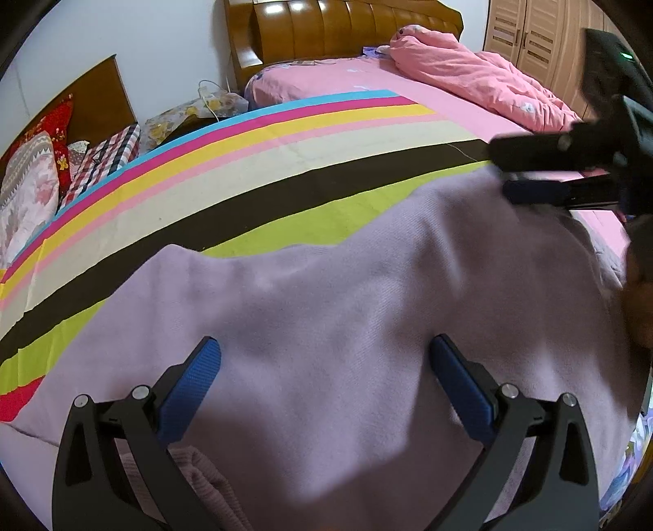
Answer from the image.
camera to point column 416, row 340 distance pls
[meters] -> ~0.106 meters
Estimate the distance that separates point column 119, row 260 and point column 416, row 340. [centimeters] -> ~21.8 centimeters
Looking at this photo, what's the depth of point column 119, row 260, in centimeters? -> ~15.6 centimeters
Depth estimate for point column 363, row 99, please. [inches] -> ~12.9 inches
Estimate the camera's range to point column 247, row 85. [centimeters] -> ~93.5 centimeters
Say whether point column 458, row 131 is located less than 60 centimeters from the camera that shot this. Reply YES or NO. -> YES
